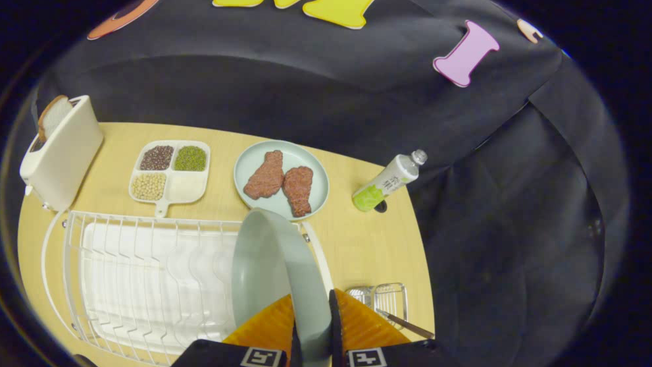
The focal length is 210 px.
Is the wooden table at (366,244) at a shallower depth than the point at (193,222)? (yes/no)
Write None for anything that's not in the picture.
no
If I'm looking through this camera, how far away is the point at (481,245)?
26.8in
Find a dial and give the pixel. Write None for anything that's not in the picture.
None
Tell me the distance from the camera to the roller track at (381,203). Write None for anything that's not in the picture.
None
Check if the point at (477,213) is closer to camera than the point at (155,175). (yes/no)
no
